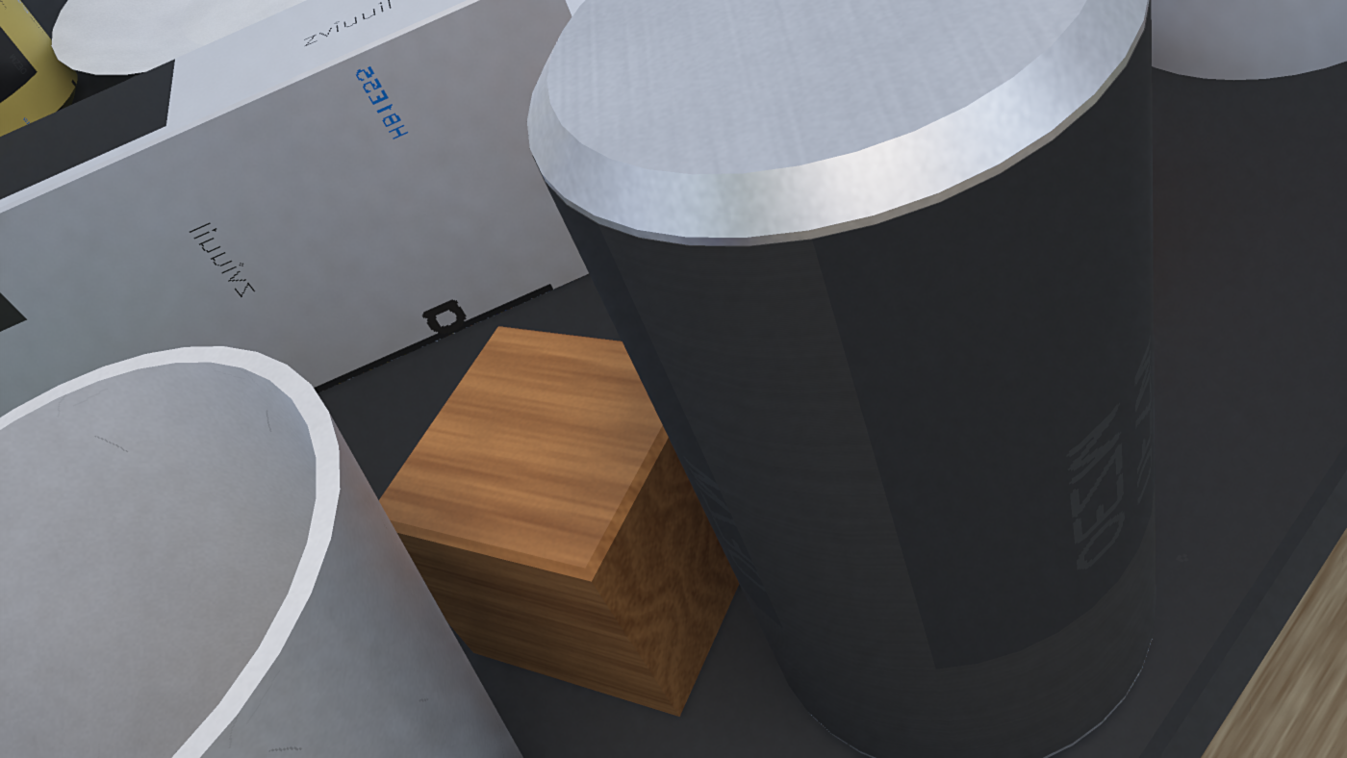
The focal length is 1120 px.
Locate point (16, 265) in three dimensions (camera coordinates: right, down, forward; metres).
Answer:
(-0.149, -0.026, 0.253)

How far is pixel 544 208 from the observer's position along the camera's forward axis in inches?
11.06

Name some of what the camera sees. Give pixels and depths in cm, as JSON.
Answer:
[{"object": "block", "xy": [564, 522], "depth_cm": 17.8}]

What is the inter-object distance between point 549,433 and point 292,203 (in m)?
0.109

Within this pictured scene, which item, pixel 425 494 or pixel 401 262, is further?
pixel 401 262

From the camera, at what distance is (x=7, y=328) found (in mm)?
263

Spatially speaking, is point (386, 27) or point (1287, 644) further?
point (1287, 644)

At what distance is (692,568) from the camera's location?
7.81 inches

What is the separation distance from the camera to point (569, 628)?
0.190 metres

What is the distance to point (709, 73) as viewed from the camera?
0.368 feet

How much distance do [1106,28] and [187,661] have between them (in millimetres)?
168

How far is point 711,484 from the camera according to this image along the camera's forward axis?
0.141 metres

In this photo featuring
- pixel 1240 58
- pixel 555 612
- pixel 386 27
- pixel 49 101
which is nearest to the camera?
pixel 555 612

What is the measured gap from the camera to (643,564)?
0.183m

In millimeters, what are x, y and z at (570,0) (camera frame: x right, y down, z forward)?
(-31, -113, 334)

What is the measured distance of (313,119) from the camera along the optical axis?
0.250 m

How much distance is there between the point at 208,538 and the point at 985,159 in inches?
5.43

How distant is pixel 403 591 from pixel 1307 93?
0.237 m
